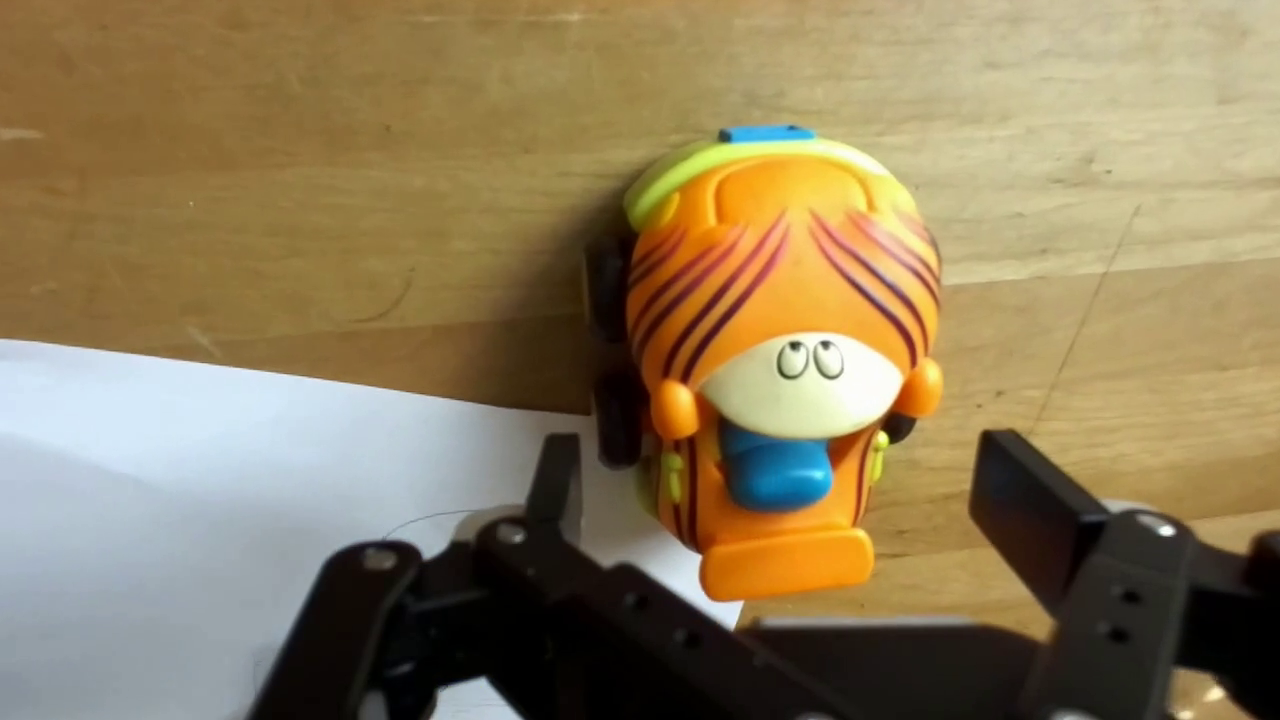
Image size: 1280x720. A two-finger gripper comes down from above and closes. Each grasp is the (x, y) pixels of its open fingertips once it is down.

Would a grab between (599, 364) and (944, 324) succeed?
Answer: Yes

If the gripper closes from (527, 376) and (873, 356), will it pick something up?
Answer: No

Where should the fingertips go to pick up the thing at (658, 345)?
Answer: [[593, 378], [937, 350]]

